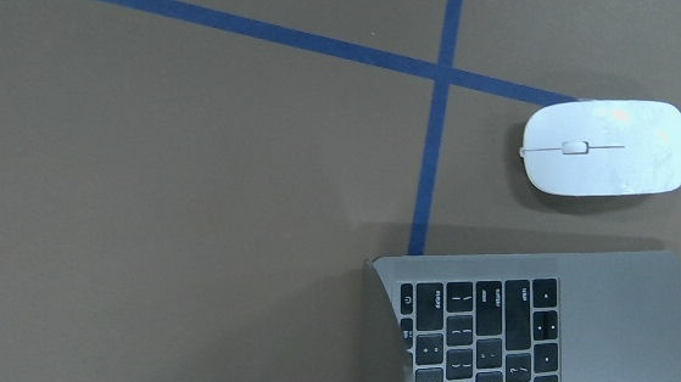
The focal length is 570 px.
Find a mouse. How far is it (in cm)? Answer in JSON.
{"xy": [585, 149], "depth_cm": 33.7}
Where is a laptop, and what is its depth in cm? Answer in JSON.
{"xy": [503, 359], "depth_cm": 30.8}
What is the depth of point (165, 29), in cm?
31.0
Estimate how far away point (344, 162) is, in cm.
32.9
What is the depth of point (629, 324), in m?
0.34
